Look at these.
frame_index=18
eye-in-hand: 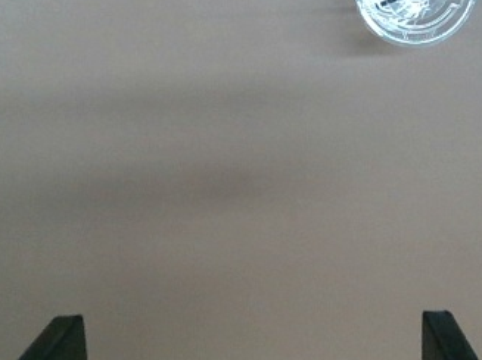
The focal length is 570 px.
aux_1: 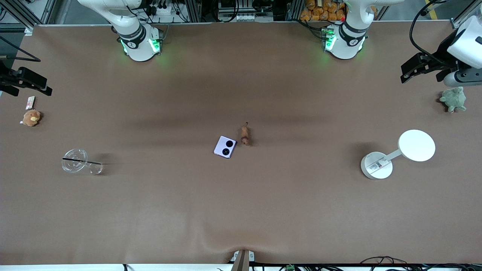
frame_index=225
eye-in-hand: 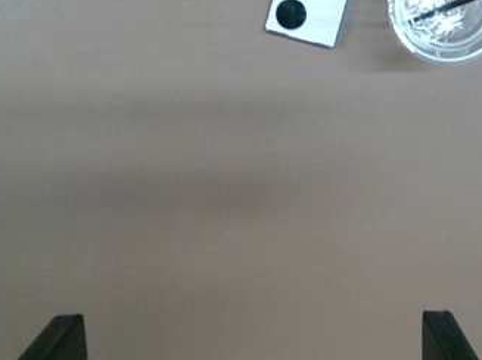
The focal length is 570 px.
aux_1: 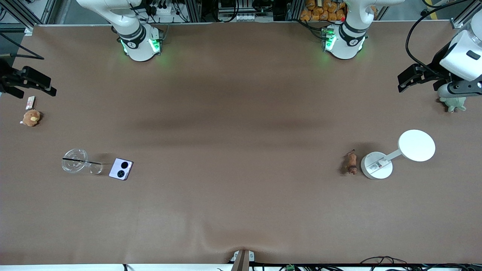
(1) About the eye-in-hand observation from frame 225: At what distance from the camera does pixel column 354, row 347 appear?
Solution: 679 mm
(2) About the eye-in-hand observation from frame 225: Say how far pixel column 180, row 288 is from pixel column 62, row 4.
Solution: 348 mm
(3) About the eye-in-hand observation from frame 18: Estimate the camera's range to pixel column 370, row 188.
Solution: 629 mm
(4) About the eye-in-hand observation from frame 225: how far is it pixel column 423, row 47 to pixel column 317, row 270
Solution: 306 mm
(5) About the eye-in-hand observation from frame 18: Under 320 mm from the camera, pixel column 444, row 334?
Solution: yes
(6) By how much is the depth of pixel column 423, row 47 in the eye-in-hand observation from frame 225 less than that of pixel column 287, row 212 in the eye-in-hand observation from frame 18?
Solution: 204 mm
